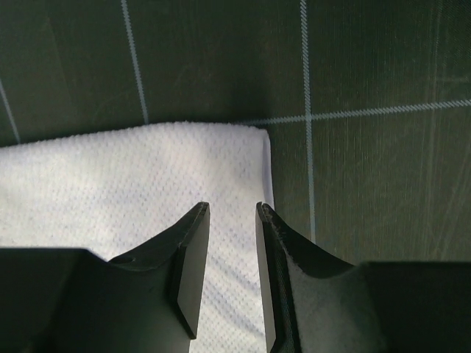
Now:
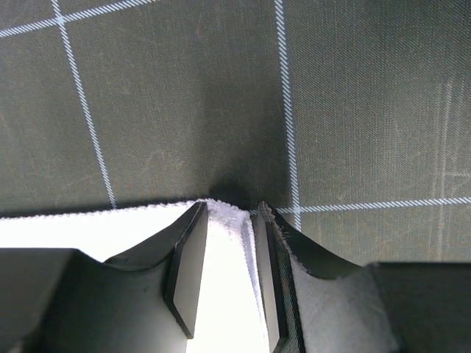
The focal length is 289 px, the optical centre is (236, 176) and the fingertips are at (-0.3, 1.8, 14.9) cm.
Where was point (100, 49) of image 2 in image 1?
out of view
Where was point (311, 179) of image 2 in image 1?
[322, 87]
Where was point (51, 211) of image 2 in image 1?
[88, 129]
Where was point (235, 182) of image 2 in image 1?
[255, 93]
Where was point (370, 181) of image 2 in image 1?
[372, 89]
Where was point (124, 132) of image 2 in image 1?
[160, 49]
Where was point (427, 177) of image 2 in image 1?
[421, 83]
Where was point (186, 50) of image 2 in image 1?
out of view
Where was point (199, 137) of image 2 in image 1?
[226, 51]
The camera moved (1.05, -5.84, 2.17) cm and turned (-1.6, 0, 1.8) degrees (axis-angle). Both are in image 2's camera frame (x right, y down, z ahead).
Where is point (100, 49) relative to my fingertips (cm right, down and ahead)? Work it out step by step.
Same point in image 1: out of view, so can't triangulate
Depth ≈ 14.0 cm
Right of the camera = (x - centre x) × depth / focal length = (100 - 236) × 14.0 / 289 = -6.6 cm
Down from the camera = (y - centre y) × depth / focal length = (49 - 176) × 14.0 / 289 = -6.2 cm
From the fingertips = (right, down, depth) - fingertips = (-6.6, -6.2, 14.0) - (-0.3, 1.8, 14.9) = (-6.3, -8.0, -0.9) cm
If I closed now, would that point be between the fingertips? no
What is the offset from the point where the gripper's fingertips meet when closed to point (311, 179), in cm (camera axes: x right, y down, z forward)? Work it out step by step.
Same point in image 1: (322, 87)
Lens distortion: small
Corrected for the turn = (322, 87) rotated by (1.6, 0, -1.8) degrees = (320, 75)
Disparity in y = 75 - 179 = -104 px
Pixels from centre = 75 - 176 = -101 px
Depth = (focal length × move down - pixels from centre × move ahead) / disparity = (289 × (-5.84) - (-101) × 2.17) / (-104) = (-1687.76 - (-219.17)) / (-104) = -1468.59 / (-104) = 14.1 cm
Right of the camera = (x - centre x) × depth / focal length = (311 - 236) × 14.1 / 289 = 3.7 cm
Down from the camera = (y - centre y) × depth / focal length = (179 - 176) × 14.1 / 289 = 0.1 cm
From the fingertips = (right, down, depth) - fingertips = (3.7, 0.1, 14.1) - (-0.3, 1.8, 14.9) = (4.0, -1.7, -0.8) cm
If I closed now, would that point be between the fingertips? maybe
